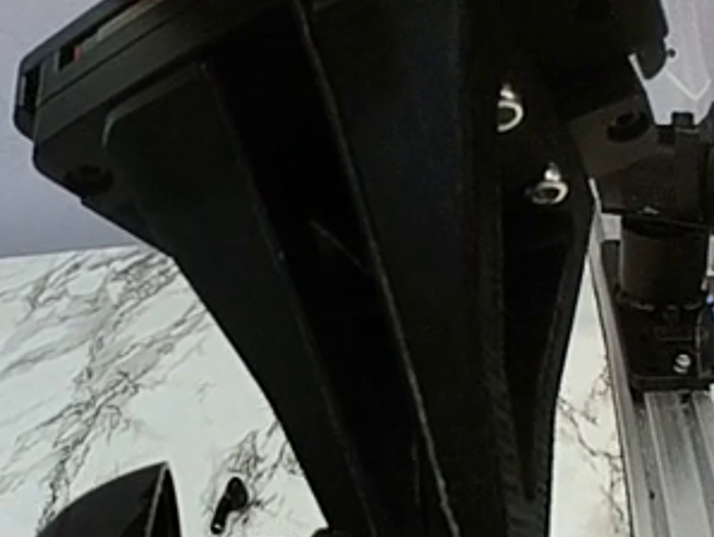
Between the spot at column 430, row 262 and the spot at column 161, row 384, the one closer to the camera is the spot at column 430, row 262.
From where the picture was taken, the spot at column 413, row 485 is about 0.095 m away.
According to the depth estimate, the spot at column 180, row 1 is 0.110 m from the camera.
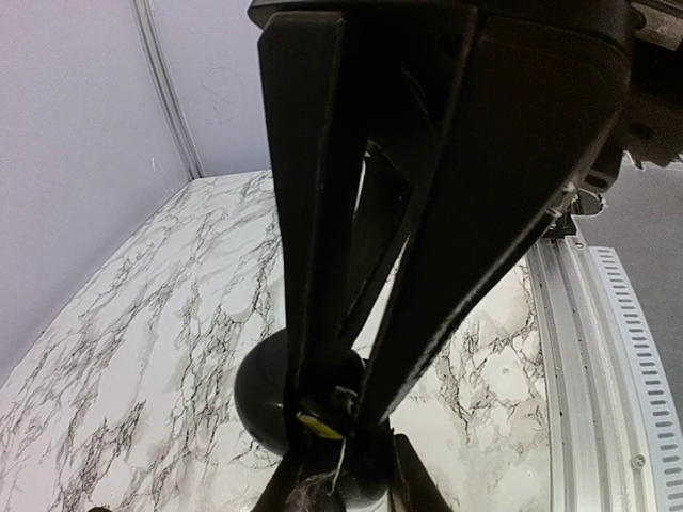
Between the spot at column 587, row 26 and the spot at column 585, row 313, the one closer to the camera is the spot at column 587, row 26.
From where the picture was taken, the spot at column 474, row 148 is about 0.044 m away.
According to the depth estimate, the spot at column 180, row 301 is 0.446 m from the camera.
